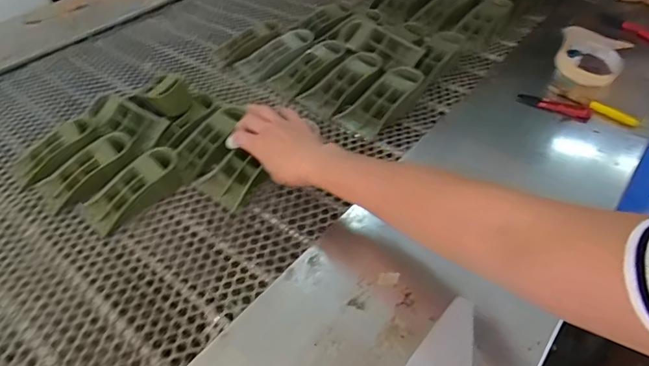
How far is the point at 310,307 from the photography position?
400 millimetres

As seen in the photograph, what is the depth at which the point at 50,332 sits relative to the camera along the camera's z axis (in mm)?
432

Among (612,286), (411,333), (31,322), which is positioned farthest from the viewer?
(31,322)

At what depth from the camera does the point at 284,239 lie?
49.7cm

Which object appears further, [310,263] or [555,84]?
[555,84]

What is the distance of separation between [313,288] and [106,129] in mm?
403

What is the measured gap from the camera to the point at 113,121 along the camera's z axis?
0.618m

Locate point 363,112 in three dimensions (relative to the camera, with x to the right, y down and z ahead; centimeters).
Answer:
(5.8, -10.6, 63.9)

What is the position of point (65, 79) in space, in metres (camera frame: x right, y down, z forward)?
(-0.483, -0.193, 0.797)

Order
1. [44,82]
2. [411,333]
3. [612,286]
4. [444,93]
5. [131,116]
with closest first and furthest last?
1. [612,286]
2. [411,333]
3. [131,116]
4. [444,93]
5. [44,82]

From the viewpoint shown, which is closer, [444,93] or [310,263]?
[310,263]

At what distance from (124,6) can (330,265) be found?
88.3cm

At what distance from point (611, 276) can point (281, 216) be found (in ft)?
1.158

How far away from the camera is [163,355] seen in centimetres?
40.2

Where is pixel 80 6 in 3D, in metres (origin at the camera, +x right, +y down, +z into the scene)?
(-0.558, -0.403, 0.978)

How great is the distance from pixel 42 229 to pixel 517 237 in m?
0.536

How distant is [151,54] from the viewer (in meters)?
0.856

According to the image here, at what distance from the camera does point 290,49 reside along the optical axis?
74.8 centimetres

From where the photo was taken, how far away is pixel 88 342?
16.59 inches

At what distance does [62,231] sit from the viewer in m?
0.524

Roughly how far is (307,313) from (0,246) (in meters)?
0.394

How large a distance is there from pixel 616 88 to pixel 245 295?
610 mm

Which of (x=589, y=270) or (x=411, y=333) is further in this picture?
(x=411, y=333)
